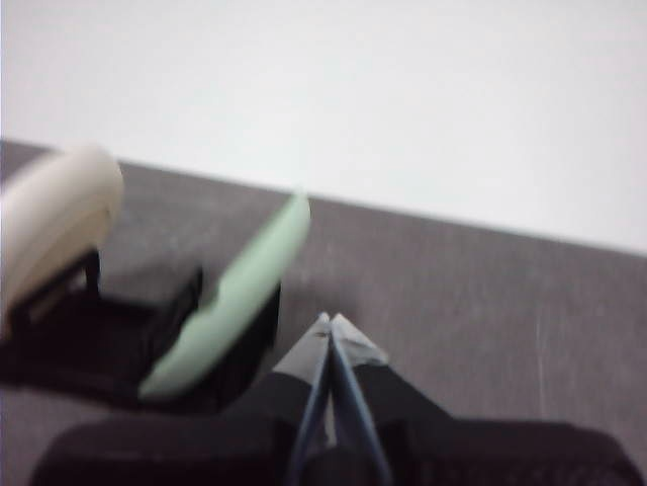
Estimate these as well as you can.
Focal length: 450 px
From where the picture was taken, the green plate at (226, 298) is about 26.6 cm away.
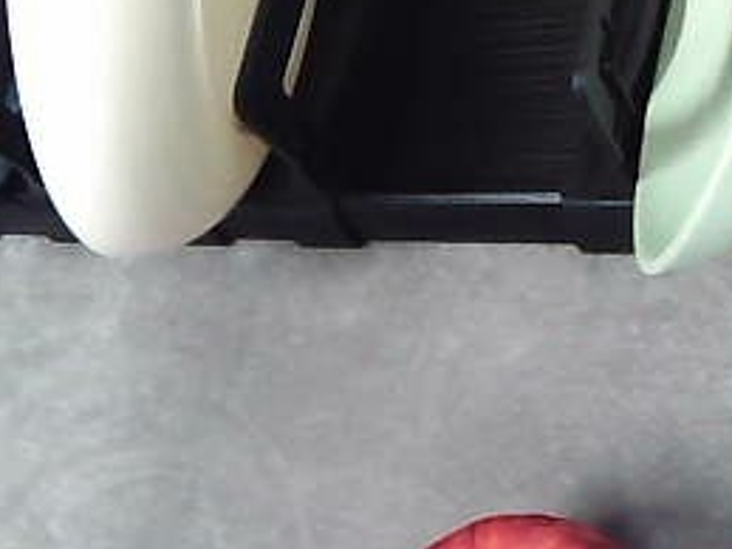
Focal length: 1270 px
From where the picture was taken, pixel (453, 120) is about 40.5 cm away.
